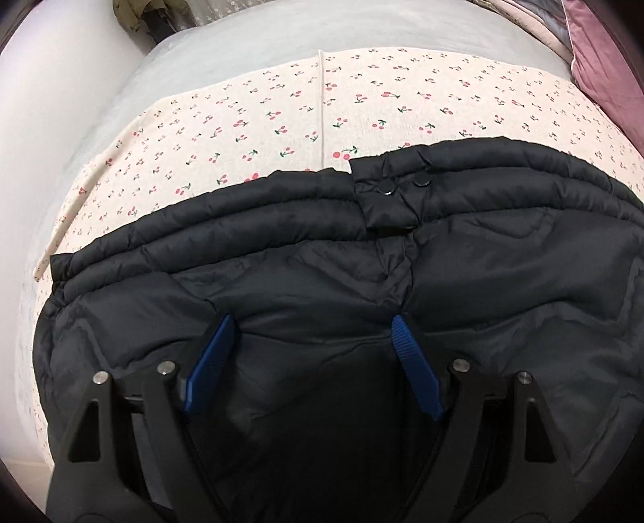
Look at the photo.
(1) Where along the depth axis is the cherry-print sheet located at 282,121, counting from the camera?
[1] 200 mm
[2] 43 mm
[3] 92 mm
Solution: 1
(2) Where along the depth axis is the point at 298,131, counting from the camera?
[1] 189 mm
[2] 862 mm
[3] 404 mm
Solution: 1
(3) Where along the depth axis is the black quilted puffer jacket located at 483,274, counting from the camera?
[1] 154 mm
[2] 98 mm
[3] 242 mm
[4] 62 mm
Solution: 2
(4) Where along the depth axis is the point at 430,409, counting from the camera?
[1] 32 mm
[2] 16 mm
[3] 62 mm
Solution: 3
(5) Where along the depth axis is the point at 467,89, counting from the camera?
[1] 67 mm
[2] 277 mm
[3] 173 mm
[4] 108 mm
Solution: 3
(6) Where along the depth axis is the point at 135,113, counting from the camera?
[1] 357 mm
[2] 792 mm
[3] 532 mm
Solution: 1
